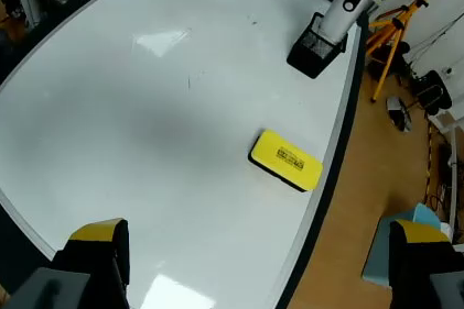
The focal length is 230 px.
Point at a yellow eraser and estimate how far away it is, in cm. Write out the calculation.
Pixel: (273, 154)
Endpoints: (255, 142), (318, 180)
Span in pixels = sqrt((318 - 255)**2 + (180 - 142)**2) = 74 px
Actual span ~ 11.0 cm
Depth = focal length * actual span / span in pixels = 230 * 11.0 / 74 = 34.2 cm
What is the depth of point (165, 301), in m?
0.213
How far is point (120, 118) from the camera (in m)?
0.293
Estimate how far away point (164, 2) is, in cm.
41.1
